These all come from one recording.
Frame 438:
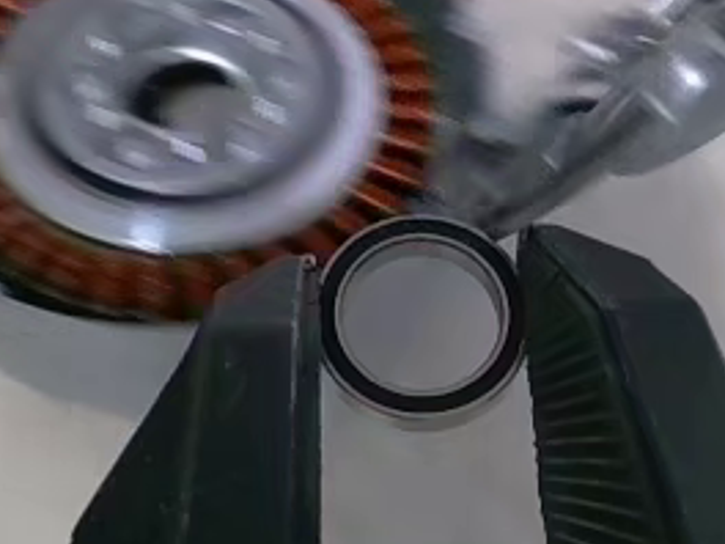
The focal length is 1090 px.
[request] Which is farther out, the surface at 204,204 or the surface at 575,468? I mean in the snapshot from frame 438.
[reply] The surface at 204,204
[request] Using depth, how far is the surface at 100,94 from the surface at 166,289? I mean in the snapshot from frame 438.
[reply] 33 mm
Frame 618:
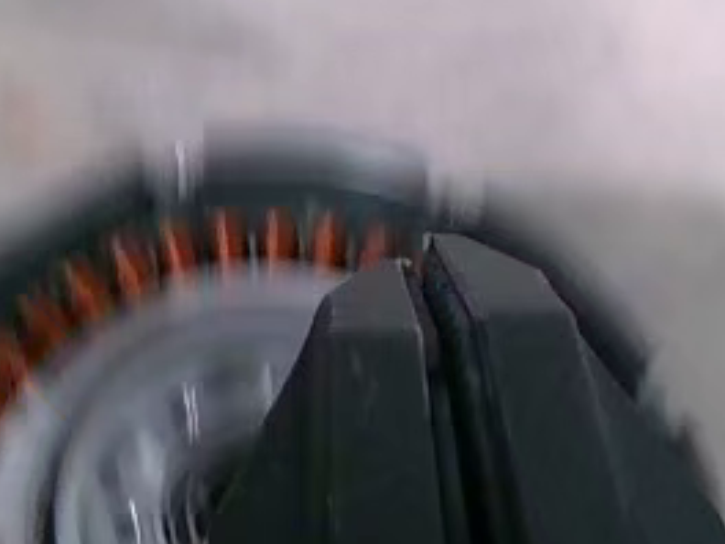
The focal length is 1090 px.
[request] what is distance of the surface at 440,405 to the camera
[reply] 74 mm
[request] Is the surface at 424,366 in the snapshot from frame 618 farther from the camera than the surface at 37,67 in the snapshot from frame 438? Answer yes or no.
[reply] No
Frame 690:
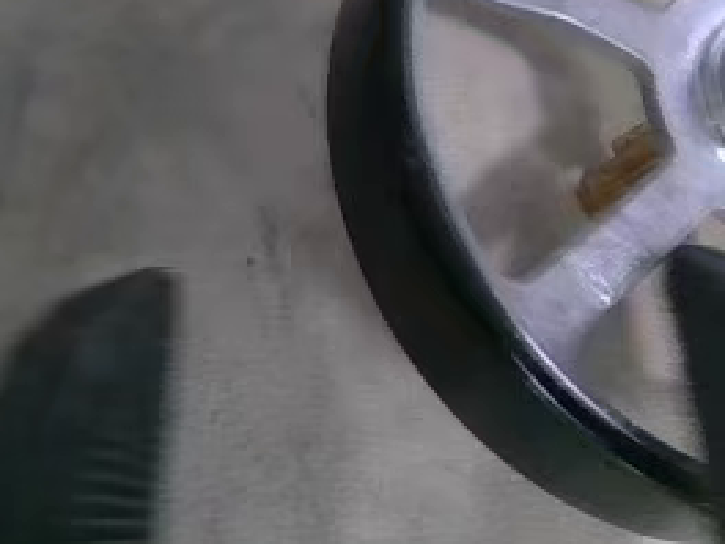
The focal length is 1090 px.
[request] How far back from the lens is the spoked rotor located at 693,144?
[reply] 121 mm
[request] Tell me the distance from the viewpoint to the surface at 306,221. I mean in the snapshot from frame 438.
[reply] 147 mm
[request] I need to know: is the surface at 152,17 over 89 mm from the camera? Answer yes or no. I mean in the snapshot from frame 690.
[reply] Yes
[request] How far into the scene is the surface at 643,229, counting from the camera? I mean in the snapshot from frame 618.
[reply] 162 mm
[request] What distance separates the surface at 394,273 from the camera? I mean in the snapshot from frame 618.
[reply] 94 mm
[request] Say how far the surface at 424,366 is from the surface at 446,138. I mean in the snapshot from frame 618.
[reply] 99 mm
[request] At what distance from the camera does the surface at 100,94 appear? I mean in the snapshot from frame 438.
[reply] 157 mm
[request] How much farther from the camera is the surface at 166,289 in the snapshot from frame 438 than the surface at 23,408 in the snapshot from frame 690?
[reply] 62 mm
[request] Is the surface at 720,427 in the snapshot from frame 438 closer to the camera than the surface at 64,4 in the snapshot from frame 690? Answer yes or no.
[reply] Yes
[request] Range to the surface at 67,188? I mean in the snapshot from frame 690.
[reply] 113 mm
